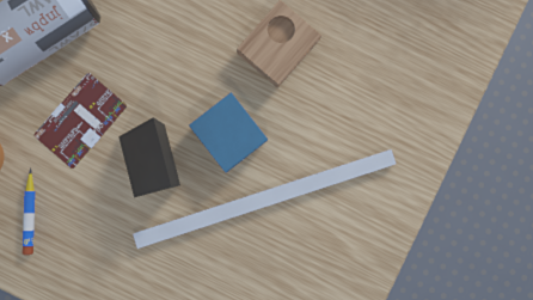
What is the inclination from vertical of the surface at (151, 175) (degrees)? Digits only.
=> 33
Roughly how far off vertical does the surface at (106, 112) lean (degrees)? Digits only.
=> 90
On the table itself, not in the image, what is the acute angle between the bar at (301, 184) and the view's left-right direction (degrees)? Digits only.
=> 18
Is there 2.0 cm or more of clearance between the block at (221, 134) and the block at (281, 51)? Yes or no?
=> Yes
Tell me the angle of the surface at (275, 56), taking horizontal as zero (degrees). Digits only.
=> 0
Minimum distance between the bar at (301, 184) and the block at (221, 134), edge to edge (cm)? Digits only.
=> 2.9
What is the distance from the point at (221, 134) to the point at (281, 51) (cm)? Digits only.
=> 10.1
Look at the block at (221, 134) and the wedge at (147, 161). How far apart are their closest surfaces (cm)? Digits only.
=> 2.5
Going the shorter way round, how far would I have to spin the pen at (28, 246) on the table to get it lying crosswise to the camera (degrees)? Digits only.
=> 89
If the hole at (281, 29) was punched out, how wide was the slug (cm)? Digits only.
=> 2.8
